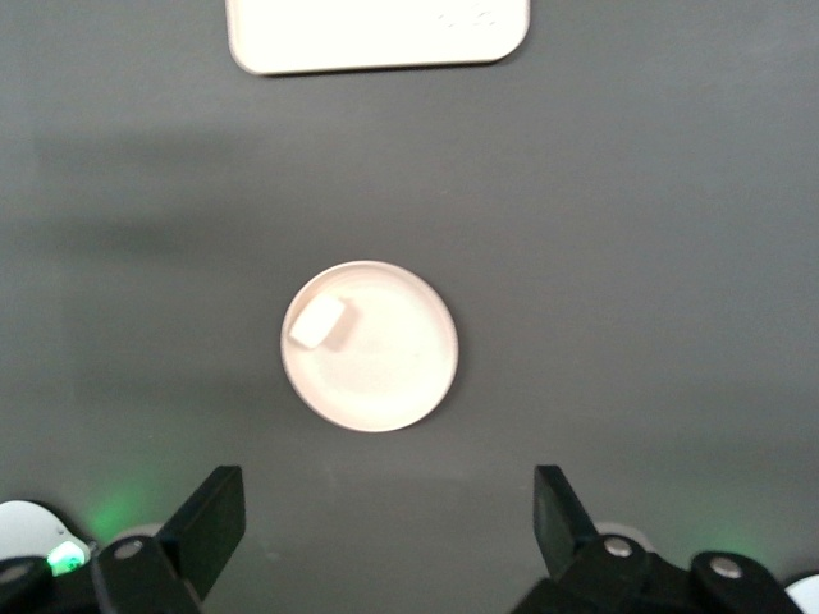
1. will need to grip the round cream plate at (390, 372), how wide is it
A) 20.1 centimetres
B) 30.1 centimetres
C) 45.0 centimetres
A) 20.1 centimetres
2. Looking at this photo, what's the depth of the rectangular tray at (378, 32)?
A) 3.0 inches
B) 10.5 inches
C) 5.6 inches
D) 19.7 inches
D) 19.7 inches
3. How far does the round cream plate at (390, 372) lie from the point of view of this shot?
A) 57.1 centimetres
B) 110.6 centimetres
A) 57.1 centimetres
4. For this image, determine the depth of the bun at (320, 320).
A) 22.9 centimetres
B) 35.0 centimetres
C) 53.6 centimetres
C) 53.6 centimetres
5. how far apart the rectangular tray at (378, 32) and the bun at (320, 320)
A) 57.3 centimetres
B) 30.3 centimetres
B) 30.3 centimetres
